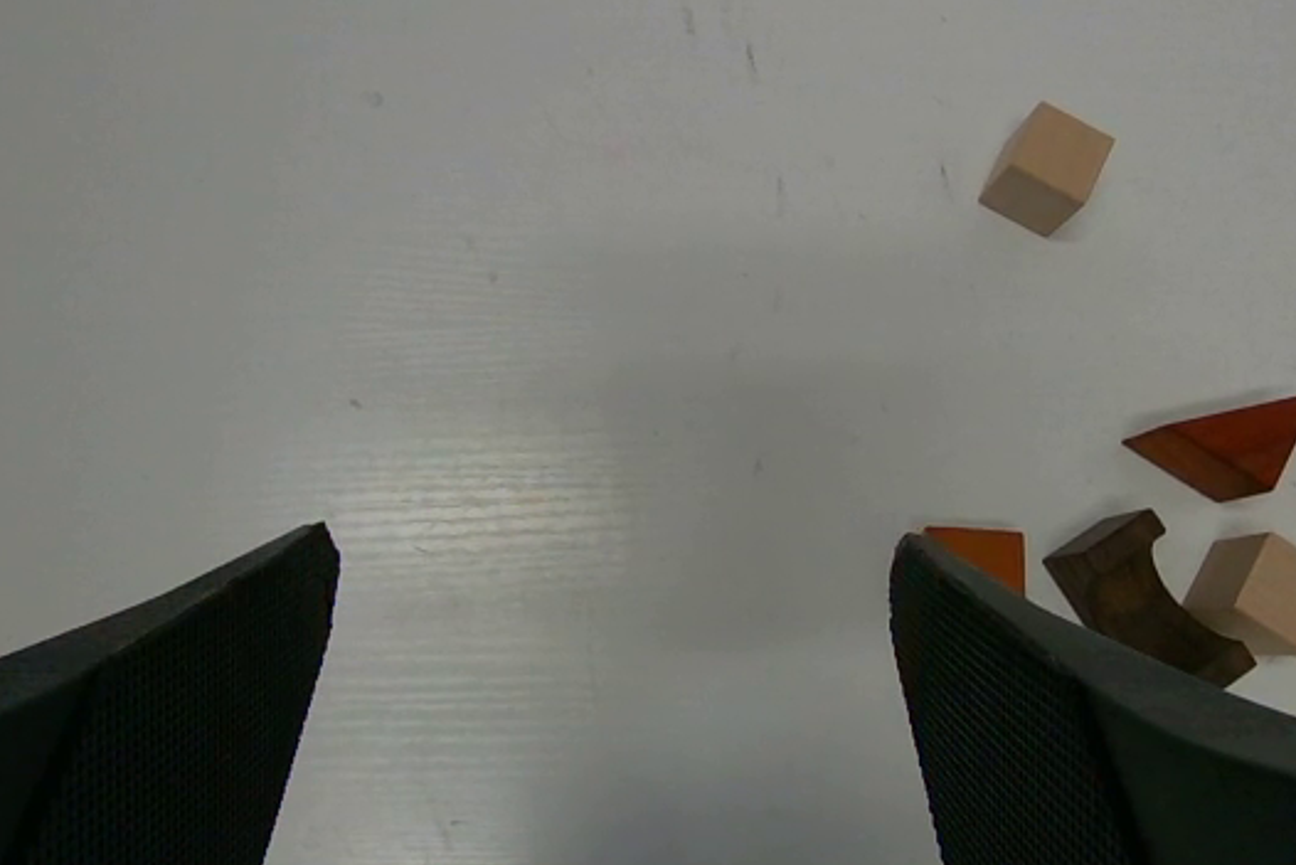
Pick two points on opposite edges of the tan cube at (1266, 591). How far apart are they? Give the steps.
True span ≈ 3.5 cm
Edges: (1243, 640), (1290, 545)
Span in the image = √((1290 - 1243)² + (640 - 545)²) = 106 px
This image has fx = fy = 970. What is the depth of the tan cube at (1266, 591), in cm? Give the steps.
Distance = focal length × true span / span in the image = 970 × 3.5 / 106 = 32.0 cm
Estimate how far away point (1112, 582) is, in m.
0.32
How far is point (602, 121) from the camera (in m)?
0.36
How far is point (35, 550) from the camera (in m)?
0.32
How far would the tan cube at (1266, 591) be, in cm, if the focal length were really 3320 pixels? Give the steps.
Distance = focal length × true span / span in the image = 3320 × 3.5 / 106 = 109.6 cm
